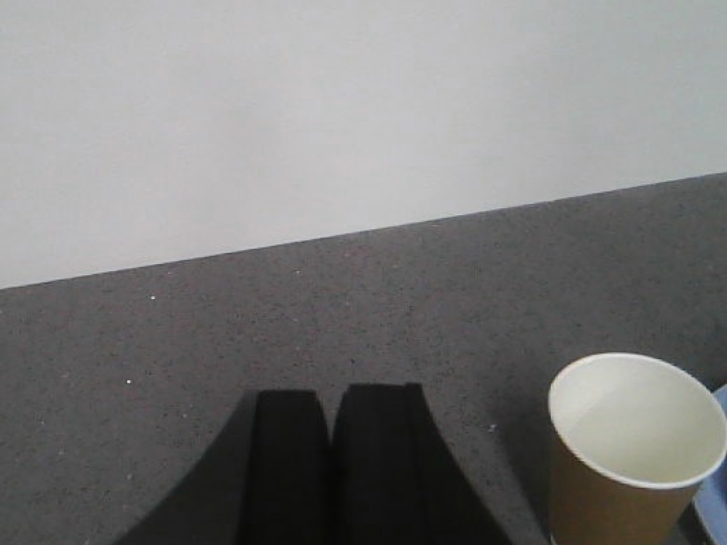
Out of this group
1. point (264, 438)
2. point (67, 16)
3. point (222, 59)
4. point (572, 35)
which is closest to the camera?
point (264, 438)

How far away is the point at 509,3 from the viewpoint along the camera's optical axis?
61.9 centimetres

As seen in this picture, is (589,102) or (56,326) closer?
(56,326)

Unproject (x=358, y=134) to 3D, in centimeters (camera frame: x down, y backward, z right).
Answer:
(-13.4, -67.0, -0.5)

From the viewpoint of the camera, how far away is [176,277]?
27.28 inches

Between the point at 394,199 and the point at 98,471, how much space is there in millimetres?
385

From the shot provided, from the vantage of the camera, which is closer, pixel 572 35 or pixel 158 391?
pixel 158 391

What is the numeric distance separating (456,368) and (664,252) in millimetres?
258

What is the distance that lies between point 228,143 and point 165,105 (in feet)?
0.220

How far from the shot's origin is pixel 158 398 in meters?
0.571

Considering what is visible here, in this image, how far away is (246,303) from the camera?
659 millimetres

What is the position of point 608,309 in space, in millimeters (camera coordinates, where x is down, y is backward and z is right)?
(33, -634, 218)

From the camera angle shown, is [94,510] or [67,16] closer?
[94,510]

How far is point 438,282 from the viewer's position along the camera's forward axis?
2.204ft

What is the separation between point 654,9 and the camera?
25.58 inches

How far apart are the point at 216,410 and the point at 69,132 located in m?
0.281

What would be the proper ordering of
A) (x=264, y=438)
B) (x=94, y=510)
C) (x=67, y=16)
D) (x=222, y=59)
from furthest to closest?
(x=222, y=59)
(x=67, y=16)
(x=94, y=510)
(x=264, y=438)

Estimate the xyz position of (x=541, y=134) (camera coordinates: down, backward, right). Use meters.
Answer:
(-0.140, -0.711, 0.180)

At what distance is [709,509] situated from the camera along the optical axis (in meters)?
0.451

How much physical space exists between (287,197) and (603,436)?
1.274 feet

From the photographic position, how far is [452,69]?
2.121 feet

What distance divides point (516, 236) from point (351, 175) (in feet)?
0.595

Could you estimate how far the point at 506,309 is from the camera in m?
0.640
